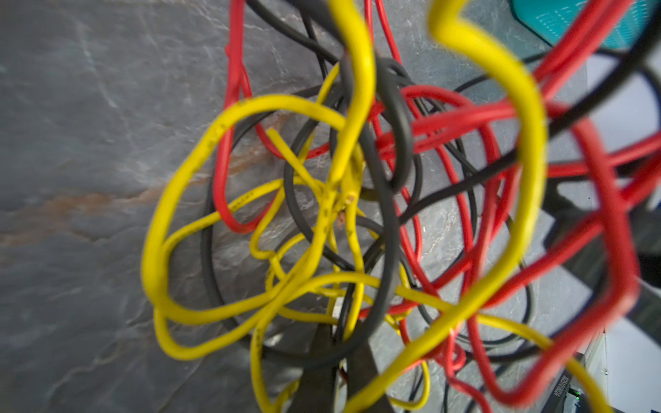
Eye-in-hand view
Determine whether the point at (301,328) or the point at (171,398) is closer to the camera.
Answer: the point at (171,398)
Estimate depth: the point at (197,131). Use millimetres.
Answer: ~79 mm
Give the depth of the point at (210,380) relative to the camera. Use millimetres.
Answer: ~80 mm
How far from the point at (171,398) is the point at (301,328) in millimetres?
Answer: ~46 mm
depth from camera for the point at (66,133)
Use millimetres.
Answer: ~62 mm
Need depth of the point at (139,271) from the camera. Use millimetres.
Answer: ~70 mm
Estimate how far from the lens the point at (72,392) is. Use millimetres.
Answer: ~62 mm
